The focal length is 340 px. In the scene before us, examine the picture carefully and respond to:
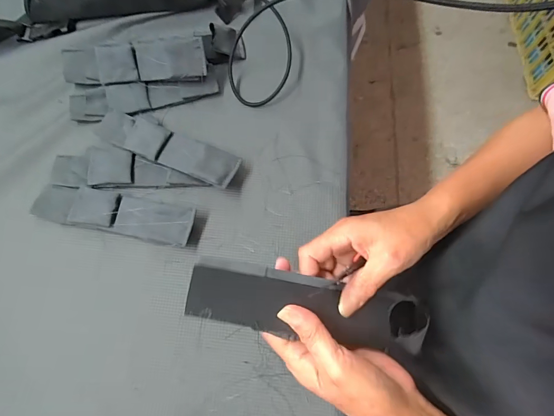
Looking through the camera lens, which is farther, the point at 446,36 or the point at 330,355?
the point at 446,36

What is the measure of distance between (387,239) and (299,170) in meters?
0.201

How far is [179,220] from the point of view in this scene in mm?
395

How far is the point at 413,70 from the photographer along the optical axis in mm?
1553

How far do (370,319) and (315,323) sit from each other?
0.195 ft

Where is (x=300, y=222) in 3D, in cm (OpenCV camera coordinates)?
(2.9, 1.8, 41.2)

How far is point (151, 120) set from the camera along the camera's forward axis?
45.1 centimetres

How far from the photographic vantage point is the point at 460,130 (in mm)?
1457

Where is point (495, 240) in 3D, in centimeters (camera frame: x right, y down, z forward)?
(16.0, 2.4, 24.9)

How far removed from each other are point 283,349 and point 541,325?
161mm

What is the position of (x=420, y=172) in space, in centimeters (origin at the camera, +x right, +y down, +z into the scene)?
(58.6, -14.5, 138.1)

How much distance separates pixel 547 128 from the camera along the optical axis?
1.014 ft

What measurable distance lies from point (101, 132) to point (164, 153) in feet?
0.349

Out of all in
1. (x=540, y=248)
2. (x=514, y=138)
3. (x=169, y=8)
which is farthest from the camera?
(x=169, y=8)

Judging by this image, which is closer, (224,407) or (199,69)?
(224,407)

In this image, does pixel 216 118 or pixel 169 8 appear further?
pixel 169 8

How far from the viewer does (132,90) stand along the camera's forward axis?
0.473 m

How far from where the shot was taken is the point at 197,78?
467mm

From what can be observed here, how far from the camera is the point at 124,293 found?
492 millimetres

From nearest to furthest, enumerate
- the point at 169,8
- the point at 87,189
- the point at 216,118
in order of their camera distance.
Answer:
the point at 87,189 < the point at 216,118 < the point at 169,8

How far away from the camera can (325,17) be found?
523 millimetres

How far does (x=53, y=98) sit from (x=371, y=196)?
1.098 meters

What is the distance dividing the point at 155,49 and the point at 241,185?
0.222m
